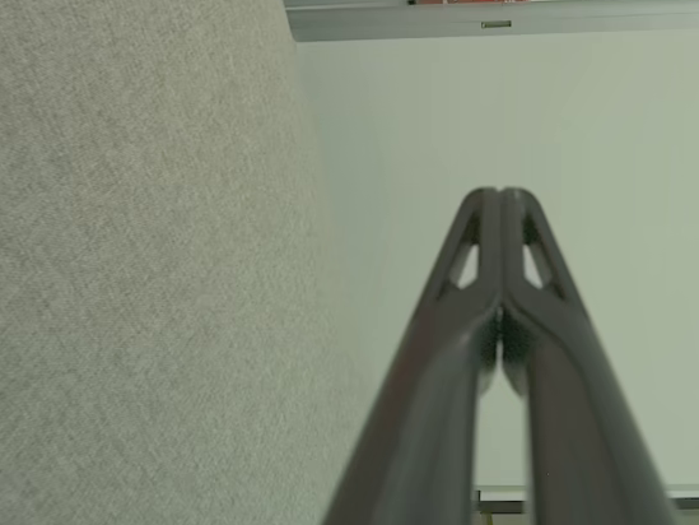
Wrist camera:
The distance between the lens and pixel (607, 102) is 704 mm.
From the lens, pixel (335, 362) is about 459 mm away.
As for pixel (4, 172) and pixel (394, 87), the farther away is pixel (394, 87).
